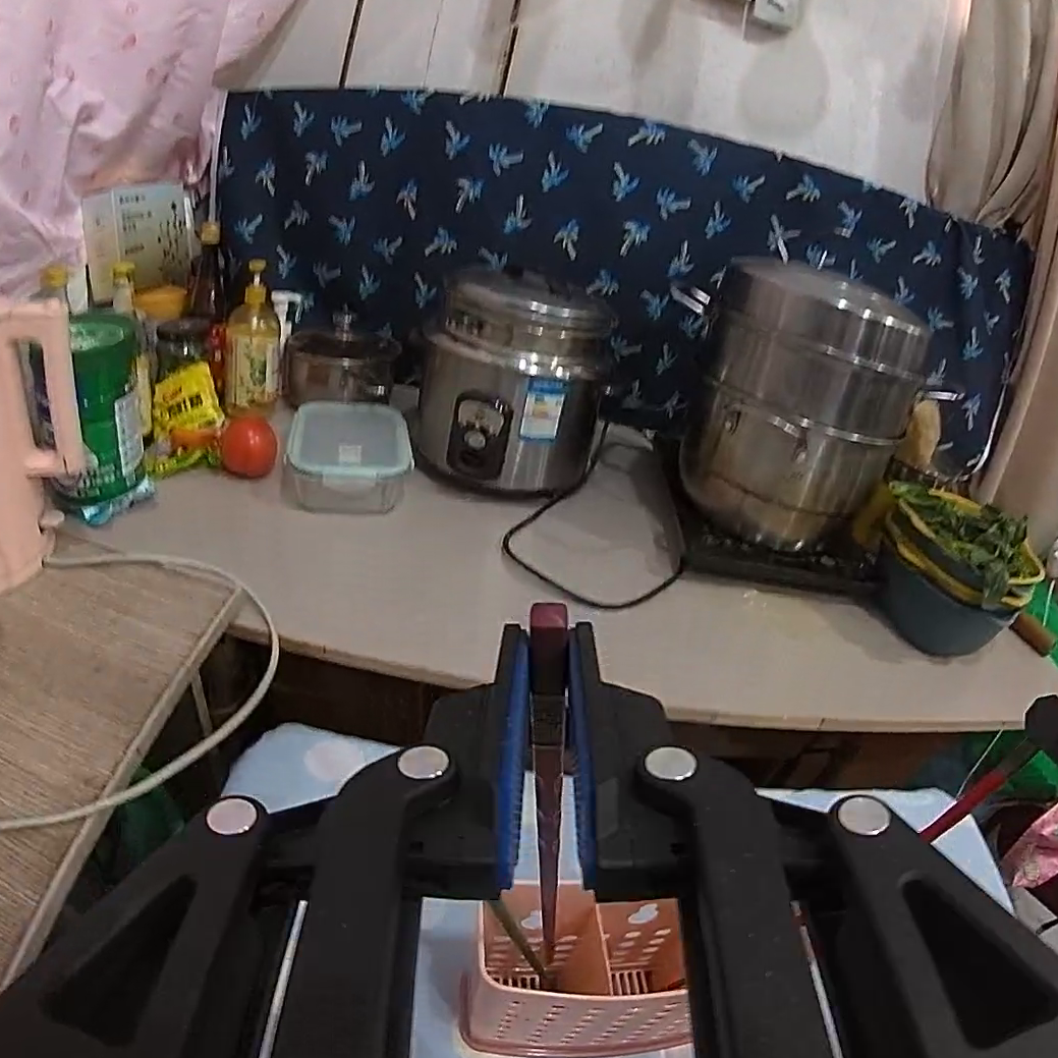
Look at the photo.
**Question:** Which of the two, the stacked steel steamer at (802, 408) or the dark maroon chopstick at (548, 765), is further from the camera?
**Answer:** stacked steel steamer

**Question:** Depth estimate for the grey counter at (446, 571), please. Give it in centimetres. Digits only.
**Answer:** 63.4

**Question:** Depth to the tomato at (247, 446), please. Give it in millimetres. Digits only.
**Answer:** 687

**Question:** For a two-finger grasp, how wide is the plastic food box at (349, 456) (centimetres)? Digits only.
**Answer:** 14.7

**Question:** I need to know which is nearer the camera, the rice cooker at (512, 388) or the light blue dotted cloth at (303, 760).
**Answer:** light blue dotted cloth

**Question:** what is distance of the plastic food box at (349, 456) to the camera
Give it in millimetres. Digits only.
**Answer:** 676

